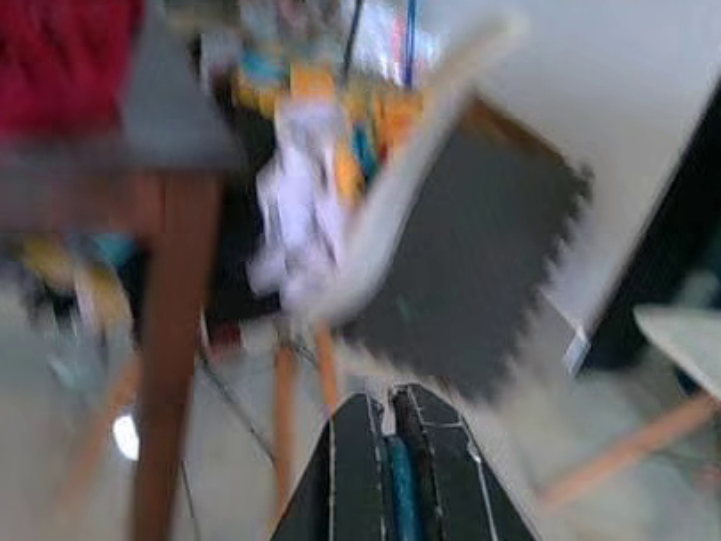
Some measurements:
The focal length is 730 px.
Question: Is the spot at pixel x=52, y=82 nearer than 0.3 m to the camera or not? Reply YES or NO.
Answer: NO

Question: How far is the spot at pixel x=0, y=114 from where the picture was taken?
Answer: 0.46 m

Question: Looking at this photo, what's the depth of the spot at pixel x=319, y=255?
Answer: 0.76 m

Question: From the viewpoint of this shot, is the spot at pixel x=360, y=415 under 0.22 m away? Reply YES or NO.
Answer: YES

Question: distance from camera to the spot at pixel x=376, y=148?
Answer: 0.82 m

